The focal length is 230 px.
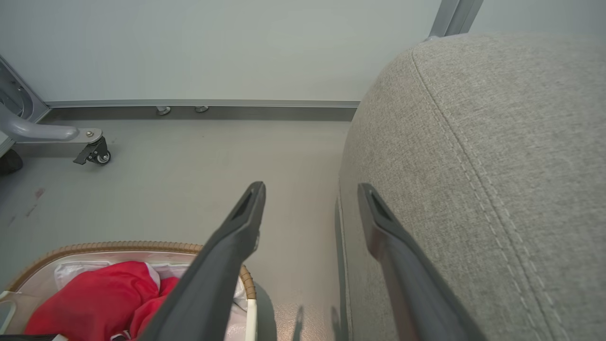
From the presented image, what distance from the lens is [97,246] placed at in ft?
0.917

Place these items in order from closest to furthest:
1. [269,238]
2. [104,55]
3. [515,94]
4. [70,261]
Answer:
[515,94] → [70,261] → [269,238] → [104,55]

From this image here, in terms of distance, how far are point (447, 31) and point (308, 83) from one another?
303 mm

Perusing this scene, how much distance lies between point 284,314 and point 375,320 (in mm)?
238

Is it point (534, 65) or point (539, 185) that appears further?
point (534, 65)

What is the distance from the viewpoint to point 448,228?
0.129 metres

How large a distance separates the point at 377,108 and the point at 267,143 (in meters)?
0.400

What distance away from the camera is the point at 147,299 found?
0.278 m

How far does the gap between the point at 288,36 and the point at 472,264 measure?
1.608ft

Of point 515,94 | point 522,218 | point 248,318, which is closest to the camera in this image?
point 522,218

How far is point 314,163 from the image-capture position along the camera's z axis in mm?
556

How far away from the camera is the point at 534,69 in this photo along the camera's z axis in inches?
6.23

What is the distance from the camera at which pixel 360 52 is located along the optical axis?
494 millimetres

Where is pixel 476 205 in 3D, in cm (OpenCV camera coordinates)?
(9.4, 1.9, 12.3)

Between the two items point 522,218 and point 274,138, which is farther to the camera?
point 274,138

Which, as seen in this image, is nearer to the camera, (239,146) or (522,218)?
(522,218)

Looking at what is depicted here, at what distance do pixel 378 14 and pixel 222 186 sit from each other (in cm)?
47.1

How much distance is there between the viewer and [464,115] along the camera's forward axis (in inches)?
6.04

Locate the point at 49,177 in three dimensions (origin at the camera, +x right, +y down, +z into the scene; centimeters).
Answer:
(-60.9, 1.8, 52.8)

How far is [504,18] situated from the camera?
42.9 cm

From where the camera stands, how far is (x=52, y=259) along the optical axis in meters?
0.270

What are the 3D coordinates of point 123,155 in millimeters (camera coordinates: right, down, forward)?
(-447, -35, 571)

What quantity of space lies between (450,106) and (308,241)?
34.1 cm
